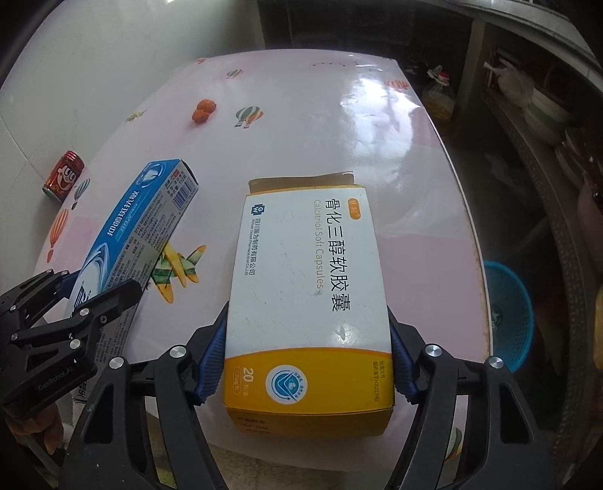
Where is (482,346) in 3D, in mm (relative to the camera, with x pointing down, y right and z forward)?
(57, 102, 98)

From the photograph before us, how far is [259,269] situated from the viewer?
0.11 metres

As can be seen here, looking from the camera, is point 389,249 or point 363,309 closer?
point 363,309

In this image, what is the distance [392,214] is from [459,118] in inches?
37.35

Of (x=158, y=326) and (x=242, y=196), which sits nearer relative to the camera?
(x=158, y=326)

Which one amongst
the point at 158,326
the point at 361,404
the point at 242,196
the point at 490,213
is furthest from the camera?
the point at 490,213

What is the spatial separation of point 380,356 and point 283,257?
0.06 m

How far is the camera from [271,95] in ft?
0.82

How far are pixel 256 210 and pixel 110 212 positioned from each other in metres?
0.20

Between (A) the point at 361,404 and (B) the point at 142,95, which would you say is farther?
(B) the point at 142,95

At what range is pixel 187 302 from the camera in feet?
0.42

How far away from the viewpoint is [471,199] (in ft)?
2.23

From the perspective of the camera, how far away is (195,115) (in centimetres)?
23.7

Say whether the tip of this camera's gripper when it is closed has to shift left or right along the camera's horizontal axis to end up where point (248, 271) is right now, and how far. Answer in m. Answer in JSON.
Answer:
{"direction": "left", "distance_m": 0.030}

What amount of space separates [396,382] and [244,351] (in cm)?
6.4

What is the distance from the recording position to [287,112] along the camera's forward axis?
0.22 meters

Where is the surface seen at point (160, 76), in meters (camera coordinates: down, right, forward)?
(-0.478, -0.411, 0.408)

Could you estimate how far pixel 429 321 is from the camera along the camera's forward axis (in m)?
0.11

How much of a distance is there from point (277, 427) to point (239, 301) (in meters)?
0.06

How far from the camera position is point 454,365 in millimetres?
64

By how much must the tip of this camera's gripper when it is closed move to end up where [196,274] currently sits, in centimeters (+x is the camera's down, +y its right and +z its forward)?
(-1.9, -7.4, 0.7)

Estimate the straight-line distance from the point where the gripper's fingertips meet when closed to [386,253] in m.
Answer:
0.06

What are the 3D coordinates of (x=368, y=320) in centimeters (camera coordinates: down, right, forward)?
(3.0, 2.5, 9.2)

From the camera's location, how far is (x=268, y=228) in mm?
122

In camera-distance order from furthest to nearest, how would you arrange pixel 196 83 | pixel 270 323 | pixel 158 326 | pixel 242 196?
pixel 196 83 > pixel 242 196 > pixel 158 326 > pixel 270 323

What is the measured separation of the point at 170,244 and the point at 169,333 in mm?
67

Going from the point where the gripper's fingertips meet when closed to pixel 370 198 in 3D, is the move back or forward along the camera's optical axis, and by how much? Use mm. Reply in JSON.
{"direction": "forward", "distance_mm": 24}
